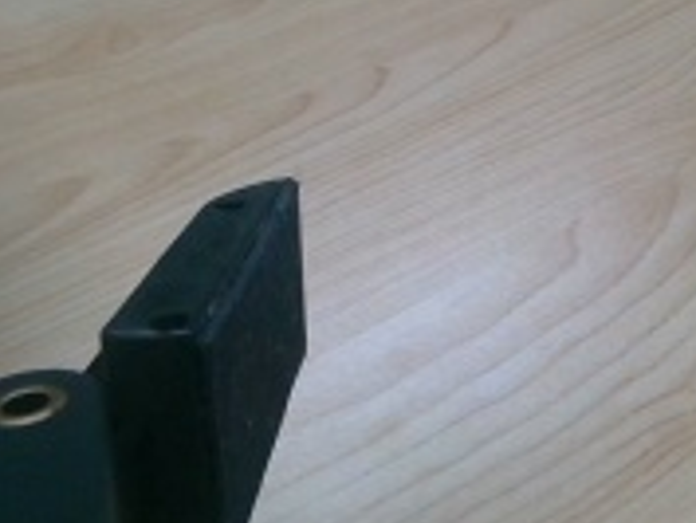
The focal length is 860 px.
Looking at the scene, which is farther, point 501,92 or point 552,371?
point 501,92

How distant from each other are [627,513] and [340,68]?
0.617ft

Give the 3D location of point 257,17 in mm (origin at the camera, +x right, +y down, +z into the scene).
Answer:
(-35, -97, 338)

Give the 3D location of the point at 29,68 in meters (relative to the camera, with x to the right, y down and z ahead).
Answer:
(-0.112, -0.069, 0.312)

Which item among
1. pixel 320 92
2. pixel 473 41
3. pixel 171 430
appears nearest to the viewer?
pixel 171 430

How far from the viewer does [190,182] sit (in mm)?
288

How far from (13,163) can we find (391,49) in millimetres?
142

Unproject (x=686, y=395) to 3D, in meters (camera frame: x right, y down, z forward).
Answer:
(0.104, 0.041, 0.255)

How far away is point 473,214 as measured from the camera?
0.290 meters

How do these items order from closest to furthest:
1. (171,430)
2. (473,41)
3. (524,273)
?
1. (171,430)
2. (524,273)
3. (473,41)

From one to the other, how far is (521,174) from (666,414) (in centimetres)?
9.8

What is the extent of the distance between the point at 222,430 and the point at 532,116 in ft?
0.871

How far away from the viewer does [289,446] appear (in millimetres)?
239

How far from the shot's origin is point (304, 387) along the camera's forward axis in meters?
0.249

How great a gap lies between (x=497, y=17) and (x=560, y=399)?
0.176 metres

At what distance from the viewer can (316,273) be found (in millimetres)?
271

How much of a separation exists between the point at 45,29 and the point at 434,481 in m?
0.217

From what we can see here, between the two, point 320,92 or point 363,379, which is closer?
point 363,379

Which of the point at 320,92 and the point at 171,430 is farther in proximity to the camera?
the point at 320,92

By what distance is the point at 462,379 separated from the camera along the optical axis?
254 mm

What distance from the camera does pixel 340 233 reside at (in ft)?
0.920

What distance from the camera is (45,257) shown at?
26.7 centimetres

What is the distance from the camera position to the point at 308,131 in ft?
1.003
